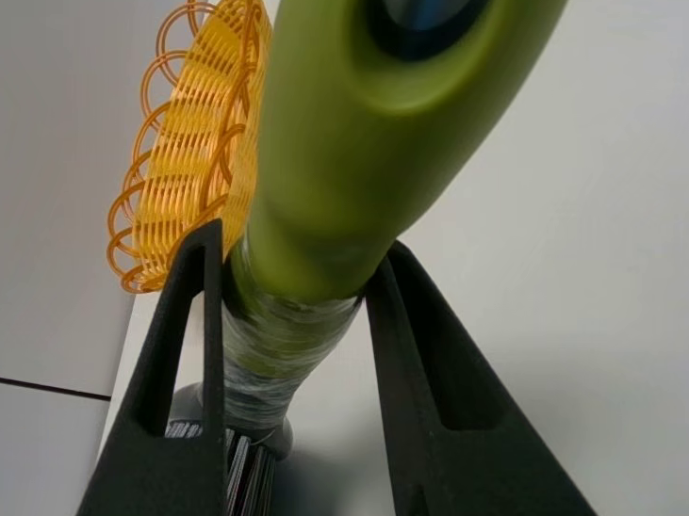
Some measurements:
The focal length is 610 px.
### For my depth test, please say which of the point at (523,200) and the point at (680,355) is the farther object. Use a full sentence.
Between the point at (523,200) and the point at (680,355), the more distant from the lens is the point at (523,200).

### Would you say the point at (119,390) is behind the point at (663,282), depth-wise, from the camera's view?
Yes

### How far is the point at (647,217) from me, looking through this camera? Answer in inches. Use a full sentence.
The image puts the point at (647,217) at a depth of 7.1 in.

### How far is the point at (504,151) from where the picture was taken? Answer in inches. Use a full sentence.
Seen from the camera, the point at (504,151) lies at a depth of 8.9 in.

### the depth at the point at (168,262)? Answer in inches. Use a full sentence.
The point at (168,262) lies at roughly 12.8 in from the camera.

